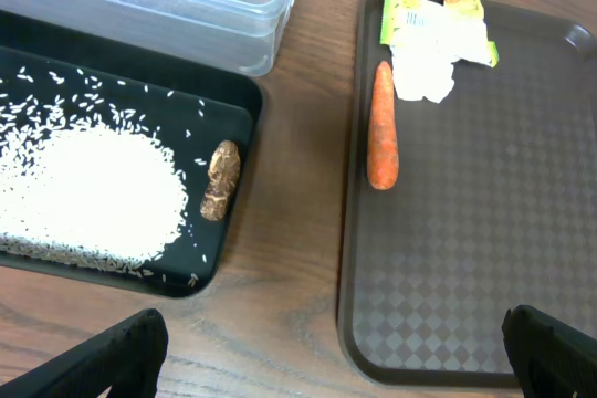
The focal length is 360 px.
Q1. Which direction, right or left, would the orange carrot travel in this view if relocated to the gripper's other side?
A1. Left

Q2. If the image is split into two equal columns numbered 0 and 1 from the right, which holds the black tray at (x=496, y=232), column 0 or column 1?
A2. Column 0

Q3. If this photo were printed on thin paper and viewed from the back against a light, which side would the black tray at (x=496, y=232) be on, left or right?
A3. Left

